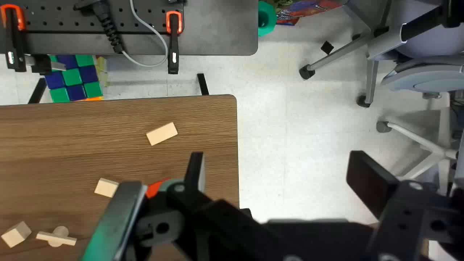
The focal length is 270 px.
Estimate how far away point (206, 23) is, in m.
0.547
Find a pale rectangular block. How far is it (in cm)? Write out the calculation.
Position in the image: (165, 132)
Edge pixels: (148, 139), (175, 128)
Size in pixels = √((175 - 148)² + (139 - 128)²) = 29 px
Physical size ≈ 6.1 cm
Distance from the camera = focal length × physical size / size in pixels = 270 × 6.1 / 29 = 56.8 cm
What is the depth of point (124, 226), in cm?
8.8
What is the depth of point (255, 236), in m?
0.079
